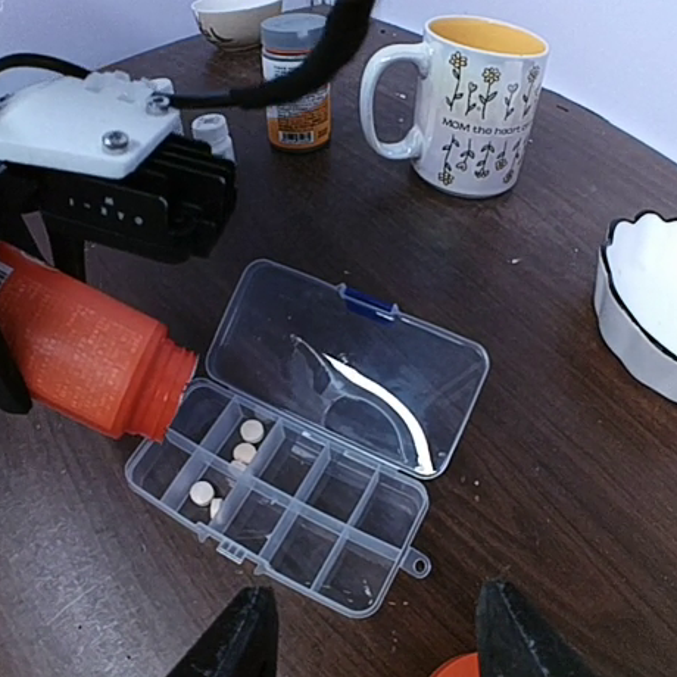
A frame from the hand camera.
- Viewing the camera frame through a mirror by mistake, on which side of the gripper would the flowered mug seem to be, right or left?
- Left
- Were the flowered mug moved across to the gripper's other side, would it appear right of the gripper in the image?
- No
